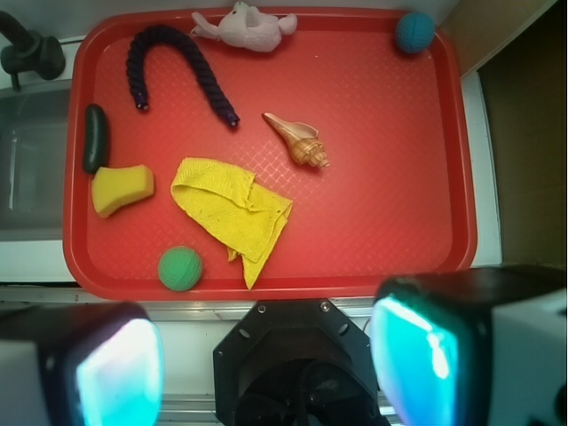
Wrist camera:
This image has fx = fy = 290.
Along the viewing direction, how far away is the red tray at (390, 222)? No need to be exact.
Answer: approx. 29 cm
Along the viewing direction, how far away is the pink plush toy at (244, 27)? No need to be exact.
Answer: approx. 27 cm
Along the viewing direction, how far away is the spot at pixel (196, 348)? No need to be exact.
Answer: approx. 28 cm
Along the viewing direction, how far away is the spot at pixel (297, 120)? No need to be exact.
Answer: approx. 30 cm
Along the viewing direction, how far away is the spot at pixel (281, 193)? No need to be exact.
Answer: approx. 29 cm
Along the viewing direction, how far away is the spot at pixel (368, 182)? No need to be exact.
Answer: approx. 30 cm
